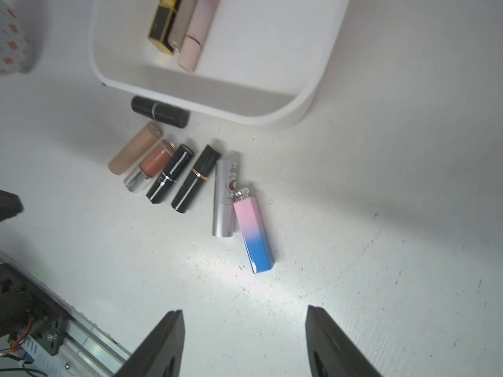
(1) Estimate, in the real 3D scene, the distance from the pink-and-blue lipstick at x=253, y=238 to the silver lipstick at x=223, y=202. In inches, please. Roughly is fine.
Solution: around 2 inches
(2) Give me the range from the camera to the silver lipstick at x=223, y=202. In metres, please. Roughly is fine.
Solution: around 0.22 metres
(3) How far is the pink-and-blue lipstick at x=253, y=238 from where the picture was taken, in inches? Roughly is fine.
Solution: around 8 inches
